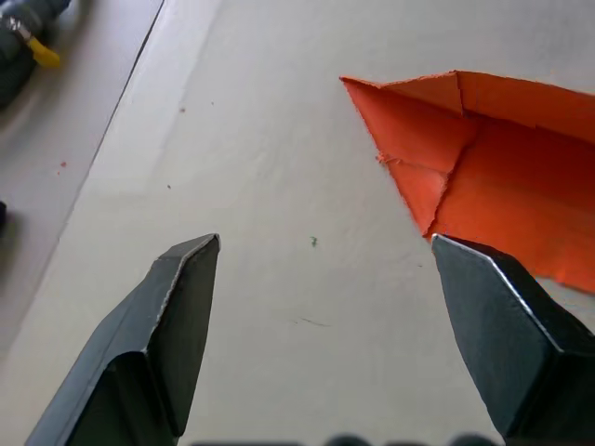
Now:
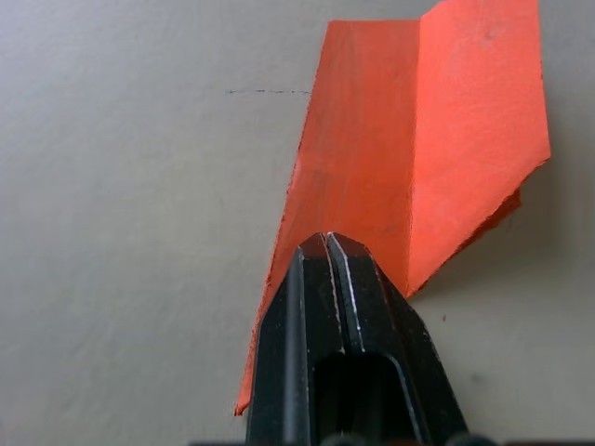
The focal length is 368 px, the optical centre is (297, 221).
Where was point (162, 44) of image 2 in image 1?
[353, 39]
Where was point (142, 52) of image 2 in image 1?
[342, 47]
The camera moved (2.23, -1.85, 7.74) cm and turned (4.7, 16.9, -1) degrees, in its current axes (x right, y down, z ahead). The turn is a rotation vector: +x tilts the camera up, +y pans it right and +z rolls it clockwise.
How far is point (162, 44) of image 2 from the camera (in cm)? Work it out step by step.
Same point in image 1: (353, 39)
Lens distortion: small
Without the rotation = (353, 39) rotated by (-4.7, -16.9, 1) degrees = (246, 76)
Disparity in x = 246 - 162 = 84 px
Pixels from centre = 246 - 297 = -51 px
Depth = (focal length × move right - pixels from centre × move ahead) / disparity = (368 × 2.23 - (-51) × 7.74) / 84 = (820.64 - (-394.74)) / 84 = 1215.38 / 84 = 14.5 cm
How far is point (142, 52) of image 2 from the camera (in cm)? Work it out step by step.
Same point in image 1: (342, 47)
Lens distortion: small
Without the rotation = (342, 47) rotated by (-4.7, -16.9, 1) degrees = (236, 82)
Disparity in x = 236 - 142 = 94 px
Pixels from centre = 236 - 297 = -61 px
Depth = (focal length × move right - pixels from centre × move ahead) / disparity = (368 × 2.23 - (-61) × 7.74) / 94 = (820.64 - (-472.14)) / 94 = 1292.78 / 94 = 13.8 cm
